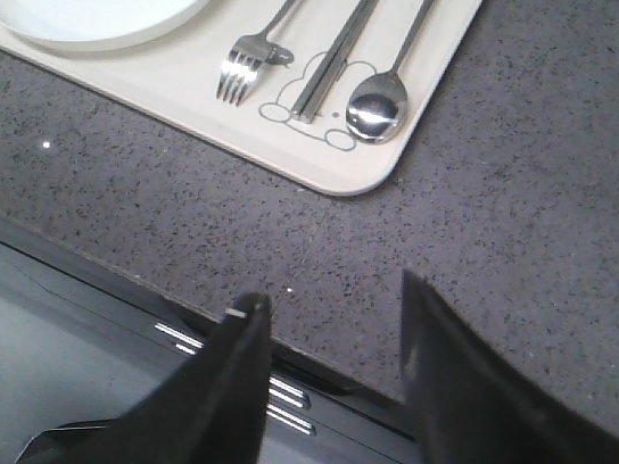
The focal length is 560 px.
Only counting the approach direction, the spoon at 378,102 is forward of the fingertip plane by 24.7 cm.
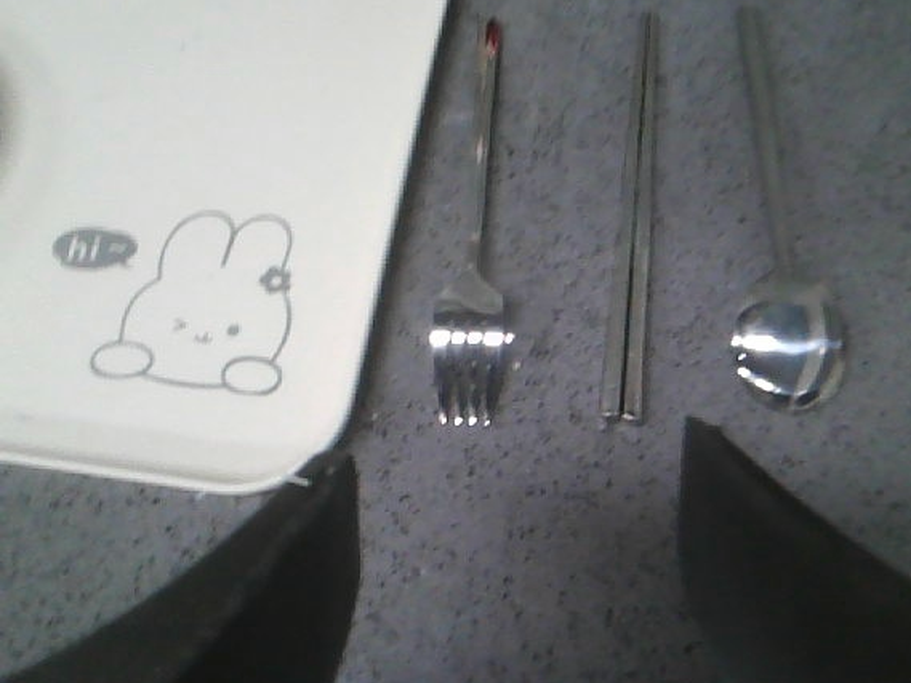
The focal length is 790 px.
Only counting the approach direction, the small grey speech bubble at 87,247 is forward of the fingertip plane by 18.5 cm.
